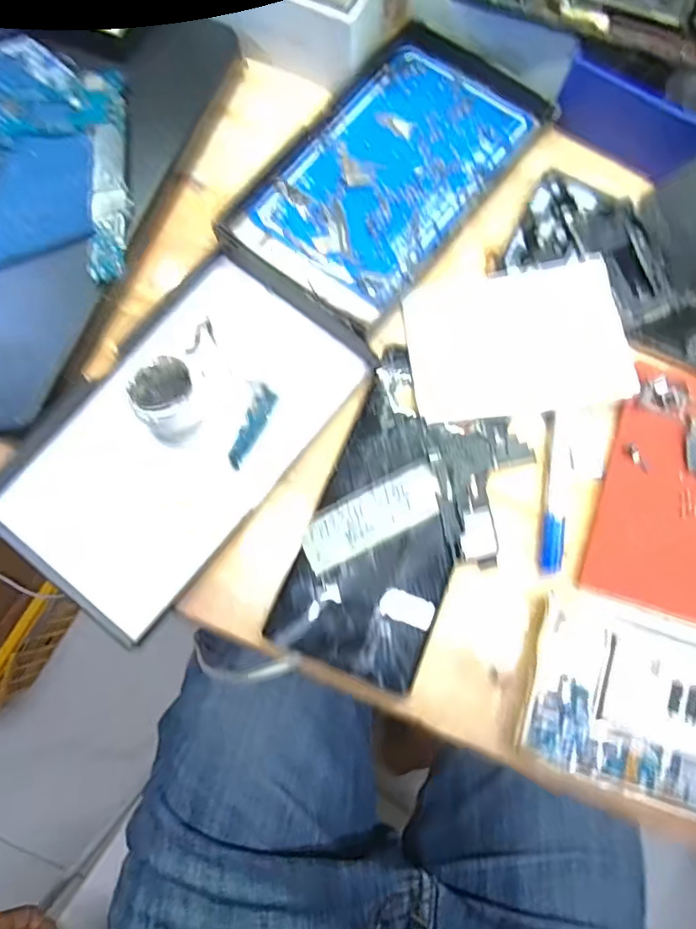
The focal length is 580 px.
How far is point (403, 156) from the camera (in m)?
0.304
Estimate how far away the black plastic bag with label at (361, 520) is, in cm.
26.7
